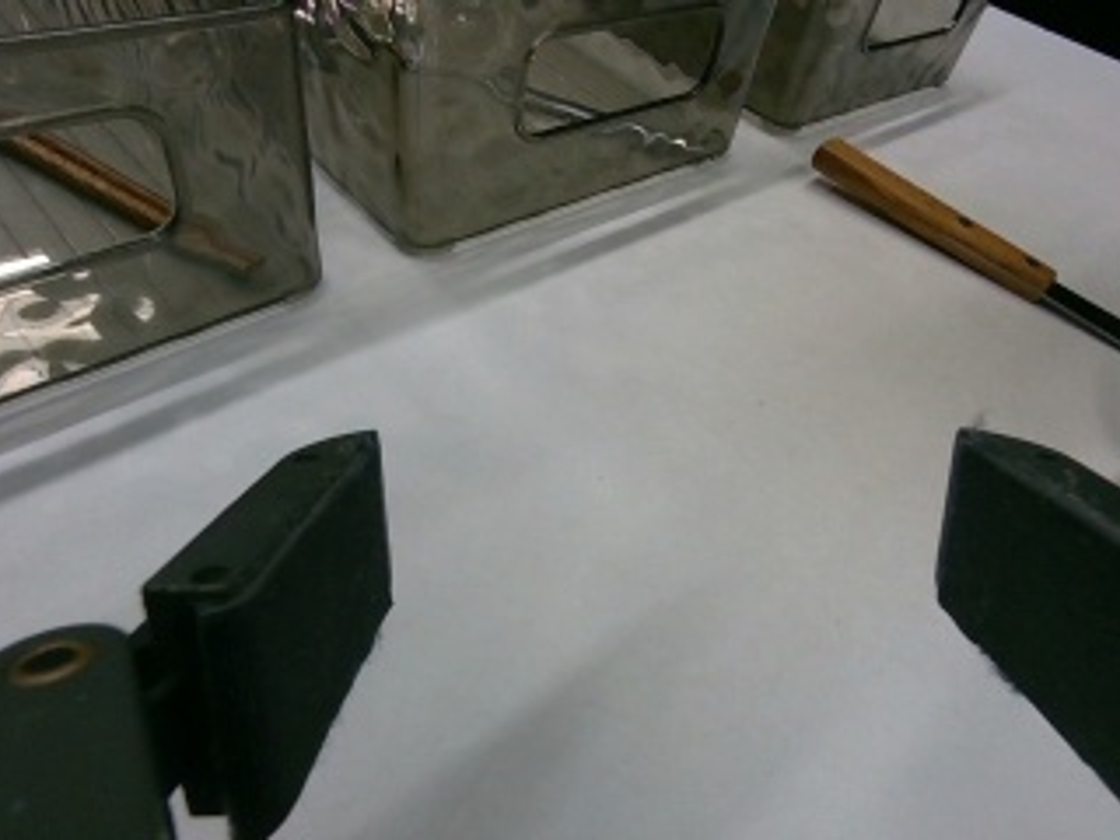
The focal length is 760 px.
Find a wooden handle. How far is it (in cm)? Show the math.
Location: (866, 180)
Opposite edges: (817, 151), (1044, 290)
Apparent size = sqrt((1044 - 817)^2 + (290 - 151)^2) = 266 px
Actual size ≈ 9.6 cm
Distance from the camera = focal length * actual size / apparent size = 760 * 9.6 / 266 = 27.4 cm
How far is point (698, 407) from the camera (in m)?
0.204
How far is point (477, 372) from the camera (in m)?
0.200
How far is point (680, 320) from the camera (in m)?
0.228
